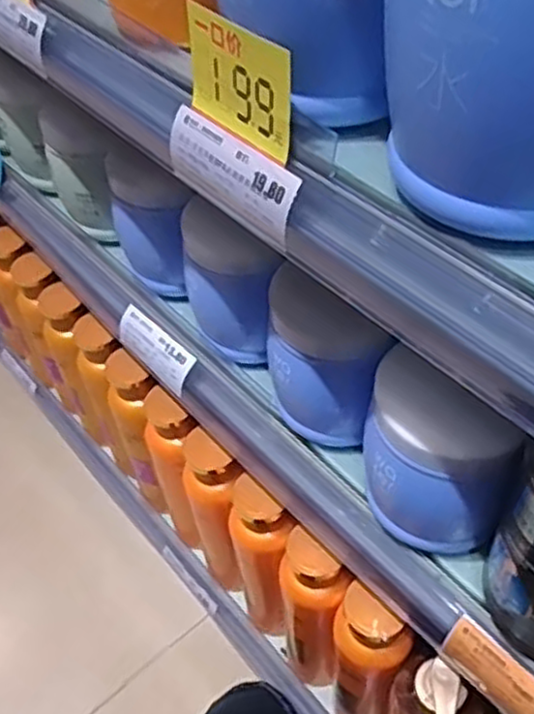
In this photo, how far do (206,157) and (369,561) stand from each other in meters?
0.299

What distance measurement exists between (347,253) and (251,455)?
0.288 m

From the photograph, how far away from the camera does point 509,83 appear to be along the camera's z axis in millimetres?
217

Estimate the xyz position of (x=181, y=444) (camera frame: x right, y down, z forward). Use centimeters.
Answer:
(-7.4, 7.5, 63.7)

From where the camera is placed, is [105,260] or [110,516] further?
[110,516]

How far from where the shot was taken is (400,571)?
48.4cm

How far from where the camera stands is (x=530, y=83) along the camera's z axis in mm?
214

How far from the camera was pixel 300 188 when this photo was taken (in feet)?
1.038

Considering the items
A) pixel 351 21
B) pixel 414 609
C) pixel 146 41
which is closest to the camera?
pixel 351 21

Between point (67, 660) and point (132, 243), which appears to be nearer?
point (132, 243)

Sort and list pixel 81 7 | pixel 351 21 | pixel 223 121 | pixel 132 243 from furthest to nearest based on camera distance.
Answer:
pixel 132 243 > pixel 81 7 > pixel 223 121 > pixel 351 21

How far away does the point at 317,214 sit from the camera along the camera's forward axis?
318 millimetres

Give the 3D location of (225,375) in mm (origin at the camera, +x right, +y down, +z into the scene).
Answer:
(-32, 14, 572)

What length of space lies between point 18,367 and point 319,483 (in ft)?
1.958

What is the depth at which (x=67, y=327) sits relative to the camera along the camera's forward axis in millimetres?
727

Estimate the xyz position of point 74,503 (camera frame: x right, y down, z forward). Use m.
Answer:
(-0.257, 0.195, 0.985)

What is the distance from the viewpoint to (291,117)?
31.1 centimetres

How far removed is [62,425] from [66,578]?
8.16 inches

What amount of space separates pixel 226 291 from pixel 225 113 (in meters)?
0.189

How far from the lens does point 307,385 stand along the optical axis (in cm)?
47.2

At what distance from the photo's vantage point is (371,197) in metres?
0.295

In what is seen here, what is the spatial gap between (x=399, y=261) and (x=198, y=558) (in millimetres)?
544

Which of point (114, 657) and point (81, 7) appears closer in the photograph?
point (81, 7)
